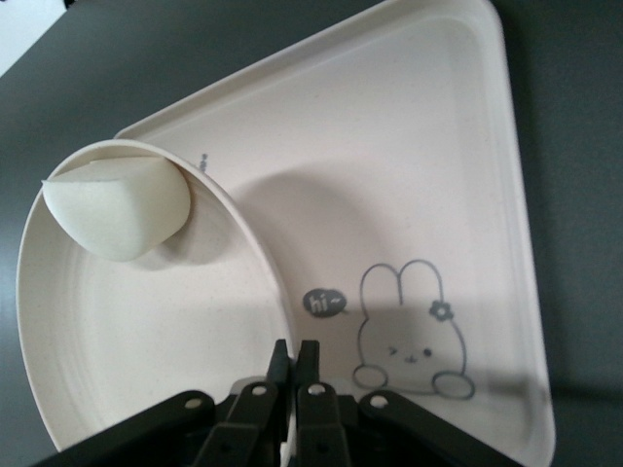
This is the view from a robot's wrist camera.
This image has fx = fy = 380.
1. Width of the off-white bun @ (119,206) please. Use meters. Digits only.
0.056
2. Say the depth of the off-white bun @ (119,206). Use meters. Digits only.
0.149
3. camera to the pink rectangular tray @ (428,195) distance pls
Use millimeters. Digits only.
173
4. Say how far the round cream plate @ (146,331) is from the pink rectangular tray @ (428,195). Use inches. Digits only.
6.4
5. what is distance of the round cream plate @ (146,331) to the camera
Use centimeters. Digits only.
20.3
